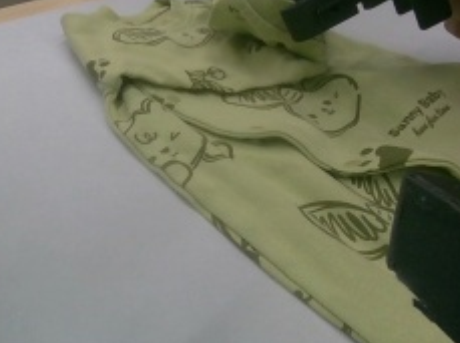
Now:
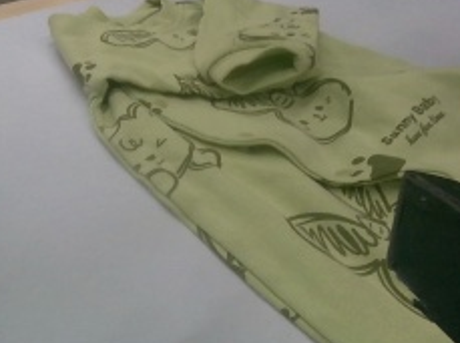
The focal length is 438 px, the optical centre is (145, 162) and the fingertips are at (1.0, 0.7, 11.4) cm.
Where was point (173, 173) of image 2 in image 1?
[187, 165]
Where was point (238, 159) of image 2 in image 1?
[249, 151]
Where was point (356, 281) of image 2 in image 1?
[367, 265]
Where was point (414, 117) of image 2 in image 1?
[421, 110]
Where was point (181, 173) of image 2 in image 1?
[195, 164]
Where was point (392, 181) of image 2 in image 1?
[399, 171]
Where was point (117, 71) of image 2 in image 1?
[130, 67]
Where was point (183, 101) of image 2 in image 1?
[195, 96]
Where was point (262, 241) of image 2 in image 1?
[275, 228]
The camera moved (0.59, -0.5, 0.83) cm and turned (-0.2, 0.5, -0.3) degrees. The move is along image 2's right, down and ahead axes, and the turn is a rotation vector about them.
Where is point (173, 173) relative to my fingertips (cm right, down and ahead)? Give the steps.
Same point in image 1: (187, 165)
Lens distortion: small
With the camera's turn undone = (187, 165) rotated by (0.2, -0.5, 0.3) degrees = (183, 164)
Parallax in x = 183 - 173 = 10 px
Pixels from centre = 183 - 145 = 38 px
Depth = (focal length * move right - pixels from centre * move ahead) / parallax = (438 * 0.59 - 38 * 0.83) / 10 = (258.42 - 31.54) / 10 = 226.88 / 10 = 22.7 cm
Right of the camera = (x - centre x) * depth / focal length = (173 - 145) * 22.7 / 438 = 1.5 cm
Down from the camera = (y - centre y) * depth / focal length = (173 - 162) * 22.7 / 438 = 0.6 cm
From the fingertips = (right, down, depth) - fingertips = (1.5, 0.6, 22.7) - (1.0, 0.7, 11.4) = (0.5, -0.1, 11.3) cm
Between the fingers? no
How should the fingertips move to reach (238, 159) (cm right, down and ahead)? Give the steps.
Same point in image 1: (249, 151)
Lens distortion: small
With the camera's turn undone = (249, 151) rotated by (0.2, -0.5, 0.3) degrees = (245, 150)
Parallax in y = 150 - 159 = -9 px, too small to triangulate
Depth ~ 23.2 cm
Right of the camera = (x - centre x) * depth / focal length = (238 - 145) * 23.2 / 438 = 4.9 cm
Down from the camera = (y - centre y) * depth / focal length = (159 - 162) * 23.2 / 438 = -0.2 cm
From the fingertips = (right, down, depth) - fingertips = (4.9, -0.2, 23.2) - (1.0, 0.7, 11.4) = (3.9, -0.9, 11.8) cm
Between the fingers? no
